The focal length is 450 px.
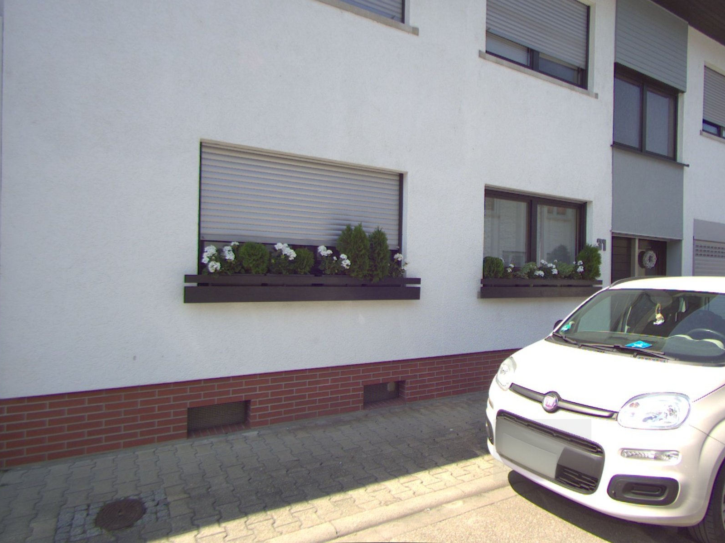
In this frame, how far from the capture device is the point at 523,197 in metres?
6.03

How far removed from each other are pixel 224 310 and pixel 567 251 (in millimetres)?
5447

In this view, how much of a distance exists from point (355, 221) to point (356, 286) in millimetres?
683

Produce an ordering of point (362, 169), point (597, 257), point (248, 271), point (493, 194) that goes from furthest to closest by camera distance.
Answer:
point (597, 257)
point (493, 194)
point (362, 169)
point (248, 271)

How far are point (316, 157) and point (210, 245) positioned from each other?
1.36 metres

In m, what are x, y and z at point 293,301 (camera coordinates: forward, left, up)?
(4.42, 0.67, -0.28)

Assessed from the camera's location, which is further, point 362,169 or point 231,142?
point 362,169

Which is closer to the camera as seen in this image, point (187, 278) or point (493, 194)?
point (187, 278)

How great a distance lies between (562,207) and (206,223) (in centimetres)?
551

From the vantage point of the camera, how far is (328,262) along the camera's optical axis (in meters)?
4.53

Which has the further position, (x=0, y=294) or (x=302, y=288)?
(x=302, y=288)

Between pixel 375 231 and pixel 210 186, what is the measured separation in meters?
1.65

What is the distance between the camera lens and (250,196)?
434 cm

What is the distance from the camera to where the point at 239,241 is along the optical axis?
13.8ft

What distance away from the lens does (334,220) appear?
188 inches

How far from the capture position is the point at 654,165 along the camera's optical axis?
24.2 feet

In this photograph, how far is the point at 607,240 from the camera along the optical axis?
678 centimetres

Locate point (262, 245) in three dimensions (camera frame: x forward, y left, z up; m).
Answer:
(4.73, 1.05, 0.27)

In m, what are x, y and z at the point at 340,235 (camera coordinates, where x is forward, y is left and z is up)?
(4.65, 0.22, 0.36)

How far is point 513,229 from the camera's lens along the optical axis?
6492mm

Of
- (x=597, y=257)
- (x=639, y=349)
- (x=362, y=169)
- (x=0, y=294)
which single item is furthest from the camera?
(x=597, y=257)

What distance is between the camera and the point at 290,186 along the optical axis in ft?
15.1

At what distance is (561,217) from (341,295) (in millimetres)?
4400
